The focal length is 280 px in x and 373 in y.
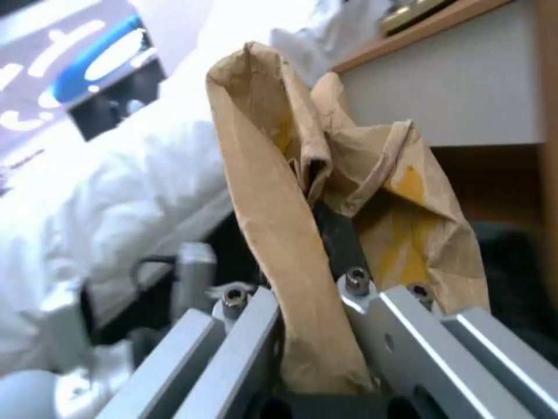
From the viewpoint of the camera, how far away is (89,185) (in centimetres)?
52.4

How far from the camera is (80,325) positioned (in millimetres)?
238

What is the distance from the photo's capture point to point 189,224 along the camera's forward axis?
601 millimetres

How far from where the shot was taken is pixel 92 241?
1.701ft

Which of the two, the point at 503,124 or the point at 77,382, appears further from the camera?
the point at 503,124

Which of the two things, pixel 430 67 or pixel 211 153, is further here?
pixel 211 153

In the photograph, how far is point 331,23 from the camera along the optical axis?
74.3 cm

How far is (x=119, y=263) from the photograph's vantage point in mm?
542

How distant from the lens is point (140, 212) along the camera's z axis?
0.552 meters

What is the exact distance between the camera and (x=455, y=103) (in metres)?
0.452

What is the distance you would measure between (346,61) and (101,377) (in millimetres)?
577

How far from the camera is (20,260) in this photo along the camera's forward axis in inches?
18.33

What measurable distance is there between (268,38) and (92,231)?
42.7cm

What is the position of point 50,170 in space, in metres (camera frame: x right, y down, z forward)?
(-0.414, -0.053, 0.508)

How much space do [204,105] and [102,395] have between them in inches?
17.73

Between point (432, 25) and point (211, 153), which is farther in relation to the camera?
point (211, 153)

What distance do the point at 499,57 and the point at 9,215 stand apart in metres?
0.771

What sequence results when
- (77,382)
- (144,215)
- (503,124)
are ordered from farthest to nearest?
1. (144,215)
2. (503,124)
3. (77,382)

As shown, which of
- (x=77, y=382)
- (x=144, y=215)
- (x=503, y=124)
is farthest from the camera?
(x=144, y=215)

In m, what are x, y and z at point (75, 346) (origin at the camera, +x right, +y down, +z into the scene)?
(-0.175, 0.088, 0.241)

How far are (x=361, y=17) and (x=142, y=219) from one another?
2.286ft

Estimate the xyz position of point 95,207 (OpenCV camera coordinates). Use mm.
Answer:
(-344, -4, 525)

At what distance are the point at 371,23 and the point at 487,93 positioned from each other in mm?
481
